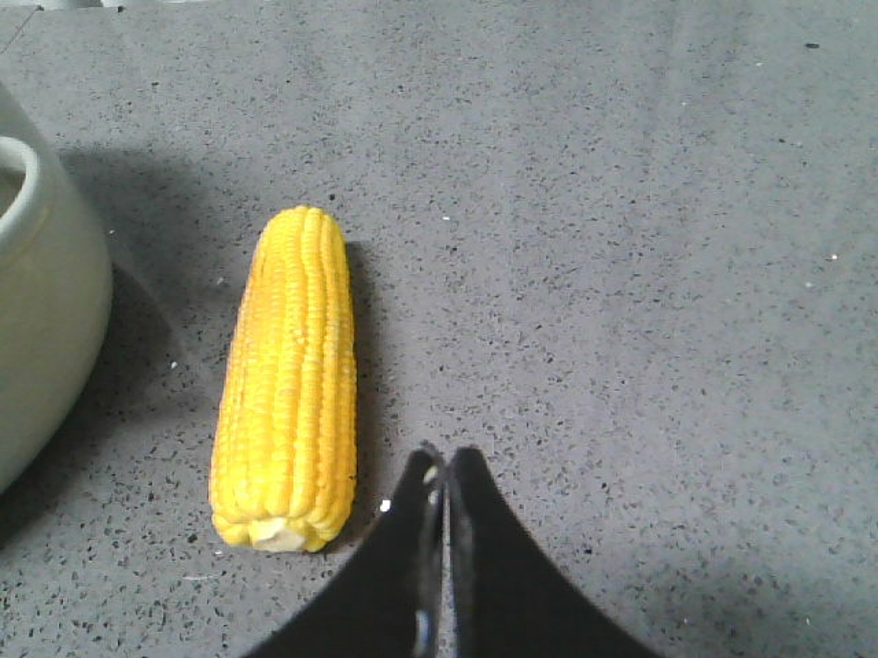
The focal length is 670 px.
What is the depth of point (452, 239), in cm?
35.3
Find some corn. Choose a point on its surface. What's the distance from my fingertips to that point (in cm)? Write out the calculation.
Where the fingertips would meet: at (448, 497), depth ≈ 11.7 cm
Corn: at (290, 377), depth ≈ 24.8 cm
Forward = object depth − fingertip depth = 24.8 − 11.7 = 13.1 cm
Right of the fingertips ≈ -5.8 cm
Down from the fingertips ≈ -0.9 cm
Distance = √(forward² + right² + down²) = √(13.1² + (-5.8)² + (-0.9)²) = 14.4 cm
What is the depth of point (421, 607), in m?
0.070
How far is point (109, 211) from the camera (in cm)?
38.5
